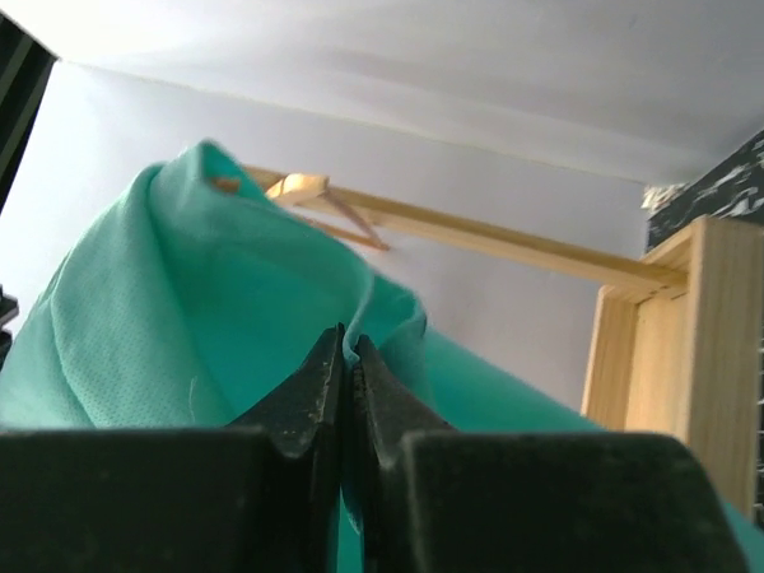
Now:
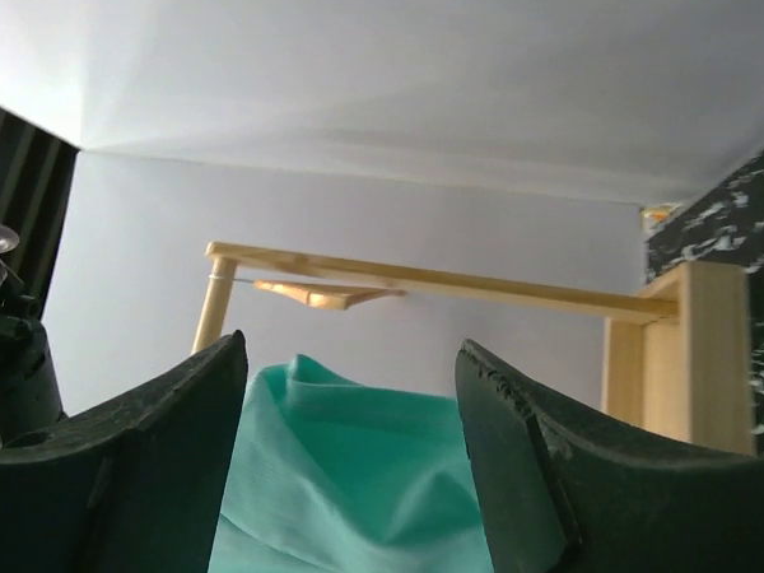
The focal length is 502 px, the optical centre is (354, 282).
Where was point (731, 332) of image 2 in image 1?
[744, 295]
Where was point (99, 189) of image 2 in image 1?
[73, 103]
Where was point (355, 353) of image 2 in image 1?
hidden
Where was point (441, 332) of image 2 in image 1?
[423, 294]
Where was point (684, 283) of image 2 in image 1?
[698, 238]
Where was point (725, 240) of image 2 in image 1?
[742, 203]
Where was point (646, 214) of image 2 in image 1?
[650, 193]
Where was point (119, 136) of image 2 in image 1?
[99, 43]
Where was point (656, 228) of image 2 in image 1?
[660, 205]
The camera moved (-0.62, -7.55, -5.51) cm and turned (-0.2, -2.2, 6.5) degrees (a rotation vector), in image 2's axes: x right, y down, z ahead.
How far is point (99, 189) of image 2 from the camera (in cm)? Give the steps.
Same point in image 1: (73, 103)
Lens distortion: small
Without the rotation = (73, 103) rotated by (0.2, 2.2, -6.5) degrees = (79, 136)
Parallax in y = 136 - 189 = -53 px
Pixels from centre = 136 - 282 = -146 px
Depth = (focal length * move down - pixels from centre * move ahead) / parallax = (502 * (-7.55) - (-146) * (-5.51)) / (-53) = (-3790.1 - 804.46) / (-53) = -4594.56 / (-53) = 86.7 cm
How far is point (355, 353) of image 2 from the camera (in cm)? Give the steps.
Same point in image 1: hidden, so can't triangulate
Depth ≈ 78.1 cm
